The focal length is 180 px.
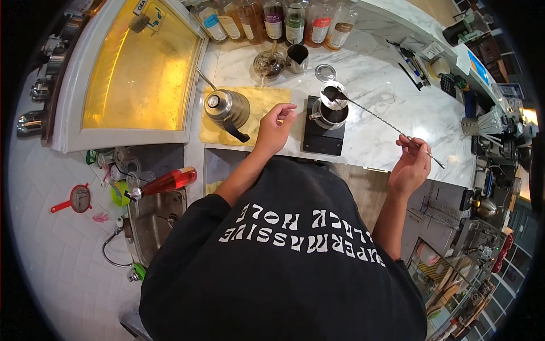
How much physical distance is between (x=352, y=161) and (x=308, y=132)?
188 millimetres

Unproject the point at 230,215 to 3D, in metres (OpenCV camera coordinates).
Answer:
(-0.082, 0.068, 0.296)

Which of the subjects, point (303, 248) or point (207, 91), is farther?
point (207, 91)

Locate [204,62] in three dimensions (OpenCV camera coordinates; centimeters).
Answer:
(-27.8, -44.2, 52.7)

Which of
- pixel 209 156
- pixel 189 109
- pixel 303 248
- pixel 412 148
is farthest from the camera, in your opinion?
pixel 209 156

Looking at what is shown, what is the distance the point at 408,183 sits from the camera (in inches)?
10.24

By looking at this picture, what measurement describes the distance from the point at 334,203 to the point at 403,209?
6.49 inches

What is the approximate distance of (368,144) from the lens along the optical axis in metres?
0.549

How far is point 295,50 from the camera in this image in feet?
1.359

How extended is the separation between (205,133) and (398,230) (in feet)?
2.117

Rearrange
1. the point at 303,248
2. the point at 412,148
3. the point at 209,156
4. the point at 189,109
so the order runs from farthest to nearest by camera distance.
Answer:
the point at 209,156, the point at 189,109, the point at 412,148, the point at 303,248

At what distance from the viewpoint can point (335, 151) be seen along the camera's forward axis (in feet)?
1.781

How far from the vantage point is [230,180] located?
1.294 feet

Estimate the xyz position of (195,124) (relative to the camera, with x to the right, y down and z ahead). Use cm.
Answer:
(-29.5, -18.9, 56.7)

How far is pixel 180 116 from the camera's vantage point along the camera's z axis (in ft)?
1.619

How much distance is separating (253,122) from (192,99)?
24.0cm

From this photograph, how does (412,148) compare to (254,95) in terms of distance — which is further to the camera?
(254,95)

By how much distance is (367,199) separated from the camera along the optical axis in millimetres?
1429

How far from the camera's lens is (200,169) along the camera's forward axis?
60.1 cm

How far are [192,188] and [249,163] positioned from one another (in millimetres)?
354

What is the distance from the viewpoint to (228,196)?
0.382m

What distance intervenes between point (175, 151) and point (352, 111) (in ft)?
2.157

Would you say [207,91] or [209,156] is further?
[209,156]
